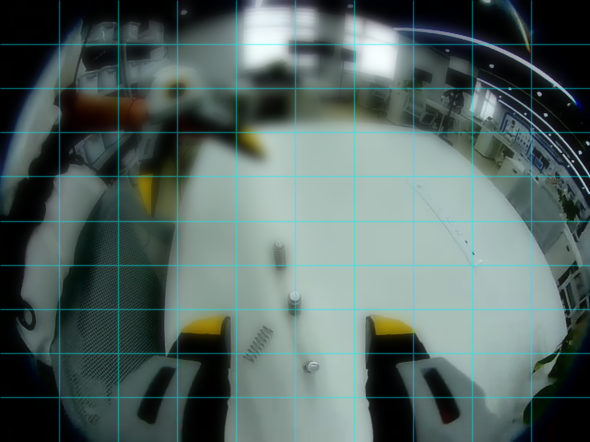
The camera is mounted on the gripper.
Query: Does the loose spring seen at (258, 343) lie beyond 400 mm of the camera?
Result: No
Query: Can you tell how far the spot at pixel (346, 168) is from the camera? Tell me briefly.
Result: Close to 488 mm.
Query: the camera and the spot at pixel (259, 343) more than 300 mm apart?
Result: No
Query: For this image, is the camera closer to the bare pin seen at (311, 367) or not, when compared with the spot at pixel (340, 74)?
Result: Yes
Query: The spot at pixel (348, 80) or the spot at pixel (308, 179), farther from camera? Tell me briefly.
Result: The spot at pixel (348, 80) is the more distant one.
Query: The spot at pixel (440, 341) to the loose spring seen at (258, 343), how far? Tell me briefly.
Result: The distance is about 271 mm.
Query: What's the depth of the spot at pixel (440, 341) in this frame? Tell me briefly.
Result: Approximately 201 mm.
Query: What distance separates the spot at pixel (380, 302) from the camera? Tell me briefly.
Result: That's 255 mm.
